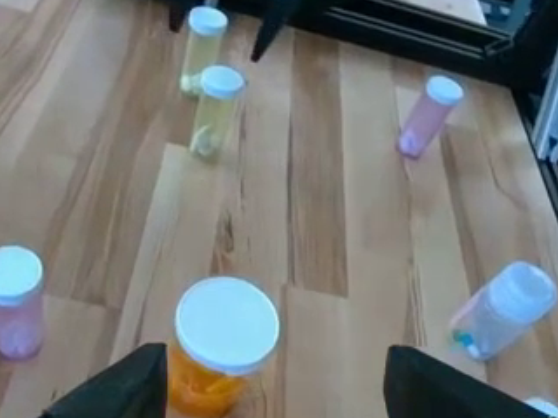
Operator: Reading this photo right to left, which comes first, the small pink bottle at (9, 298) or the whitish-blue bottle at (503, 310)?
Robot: the whitish-blue bottle
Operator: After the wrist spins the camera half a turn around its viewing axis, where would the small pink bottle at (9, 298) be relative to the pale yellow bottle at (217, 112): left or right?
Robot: right
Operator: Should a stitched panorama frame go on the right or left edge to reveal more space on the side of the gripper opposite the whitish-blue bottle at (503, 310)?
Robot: left
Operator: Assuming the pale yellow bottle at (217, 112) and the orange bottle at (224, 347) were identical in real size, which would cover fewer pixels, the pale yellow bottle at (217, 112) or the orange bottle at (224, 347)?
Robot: the pale yellow bottle
